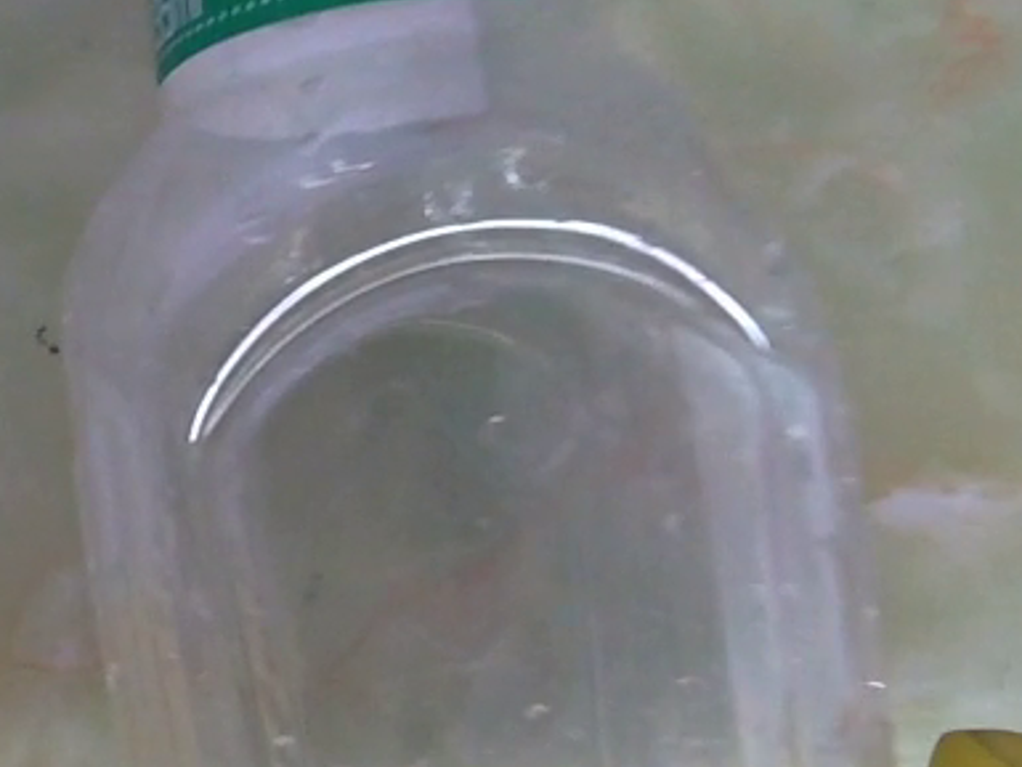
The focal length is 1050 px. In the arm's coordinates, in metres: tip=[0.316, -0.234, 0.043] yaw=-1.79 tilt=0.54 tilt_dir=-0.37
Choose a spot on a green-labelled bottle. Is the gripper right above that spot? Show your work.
Green-labelled bottle: at (468, 635)
Spot straight below the gripper: (379, 651)
Offset right in the picture ≈ 0.011 m
Offset up in the picture ≈ 0.001 m
Picture right, in the arm's axes = (cos(yaw), sin(yaw)) = (cos(-1.79), sin(-1.79)) = (-0.217, -0.976)
Picture up, in the arm's axes = (-sin(yaw), cos(yaw)) = (0.976, -0.217)
Move = offset right × picture right + offset up × picture up = 0.011 × (-0.217, -0.976) + 0.001 × (0.976, -0.217) = (-0.001, -0.011) m
Target = tip + move = (0.316, -0.234) + (-0.001, -0.011) = (0.315, -0.245) m
Distance to move = √((-0.001)² + (-0.011)²) = 0.011 m
Lined up (within 0.02 m)? 0.011 < 0.02, so yes
